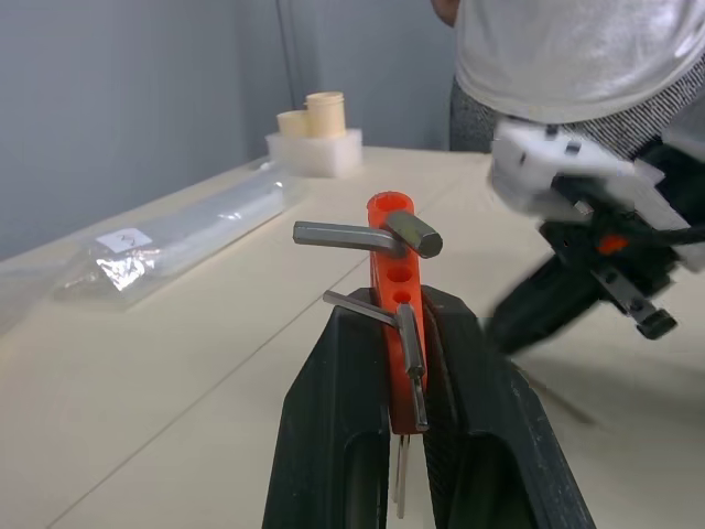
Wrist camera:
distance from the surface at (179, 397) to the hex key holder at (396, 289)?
22.8 centimeters.
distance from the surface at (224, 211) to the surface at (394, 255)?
39.6 centimeters.
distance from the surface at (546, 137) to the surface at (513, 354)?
11.0 centimeters.
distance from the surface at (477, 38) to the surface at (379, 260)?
76.0 centimeters.
